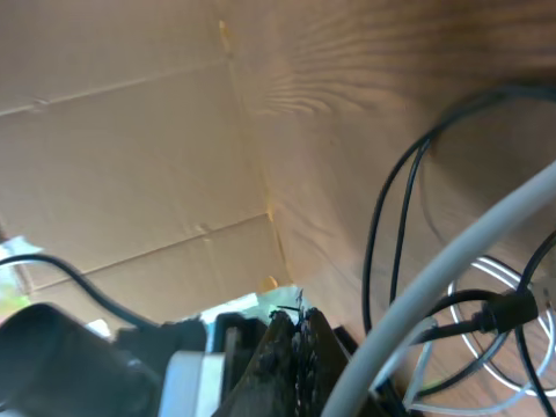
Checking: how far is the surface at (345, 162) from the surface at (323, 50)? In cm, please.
roughly 12.4 centimeters
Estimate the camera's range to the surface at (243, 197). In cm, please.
roughly 95.6 centimeters
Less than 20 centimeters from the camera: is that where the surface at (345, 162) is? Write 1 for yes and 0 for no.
0
